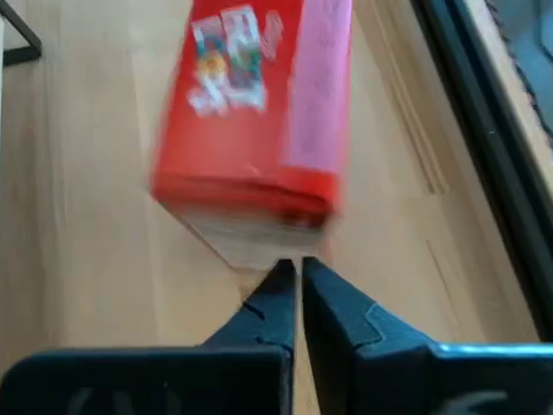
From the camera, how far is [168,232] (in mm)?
204

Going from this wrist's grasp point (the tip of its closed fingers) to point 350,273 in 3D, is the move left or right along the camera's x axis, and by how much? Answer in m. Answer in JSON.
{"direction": "right", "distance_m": 0.031}

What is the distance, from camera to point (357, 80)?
23.0cm

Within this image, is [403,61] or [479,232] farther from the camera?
[403,61]

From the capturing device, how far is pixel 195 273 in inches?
7.75

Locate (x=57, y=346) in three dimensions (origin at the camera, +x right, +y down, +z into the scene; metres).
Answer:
(-0.113, 0.071, 0.186)

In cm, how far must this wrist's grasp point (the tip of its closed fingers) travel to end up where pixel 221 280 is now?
9.6

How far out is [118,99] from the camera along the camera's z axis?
229 mm

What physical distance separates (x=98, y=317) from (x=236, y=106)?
0.511 feet

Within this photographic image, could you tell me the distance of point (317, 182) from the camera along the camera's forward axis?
3.20 inches

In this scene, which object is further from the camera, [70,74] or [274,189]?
[70,74]

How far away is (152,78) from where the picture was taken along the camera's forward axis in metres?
0.233

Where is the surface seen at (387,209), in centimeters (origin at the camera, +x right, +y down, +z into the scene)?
(6.0, 0.1, 20.6)

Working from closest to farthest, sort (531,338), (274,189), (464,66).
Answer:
1. (274,189)
2. (531,338)
3. (464,66)

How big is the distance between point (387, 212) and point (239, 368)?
0.182 meters

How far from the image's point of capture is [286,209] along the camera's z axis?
0.272ft

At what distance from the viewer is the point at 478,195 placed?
20.7 centimetres

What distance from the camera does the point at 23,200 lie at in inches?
8.27

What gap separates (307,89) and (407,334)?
56 millimetres

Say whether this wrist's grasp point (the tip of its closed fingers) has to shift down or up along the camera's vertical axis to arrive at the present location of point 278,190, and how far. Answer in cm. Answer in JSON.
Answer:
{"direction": "up", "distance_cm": 2.3}

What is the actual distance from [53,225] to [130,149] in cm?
6.1

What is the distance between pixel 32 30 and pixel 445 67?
0.881 feet

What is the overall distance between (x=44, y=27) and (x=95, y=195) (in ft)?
0.432

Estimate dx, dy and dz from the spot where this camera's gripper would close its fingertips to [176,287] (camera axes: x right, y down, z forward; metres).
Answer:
(-0.060, 0.023, 0.086)

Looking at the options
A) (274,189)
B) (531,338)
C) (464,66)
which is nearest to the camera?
(274,189)

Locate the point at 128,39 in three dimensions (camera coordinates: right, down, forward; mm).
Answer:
(-97, -110, 242)

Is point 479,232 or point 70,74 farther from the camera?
point 70,74
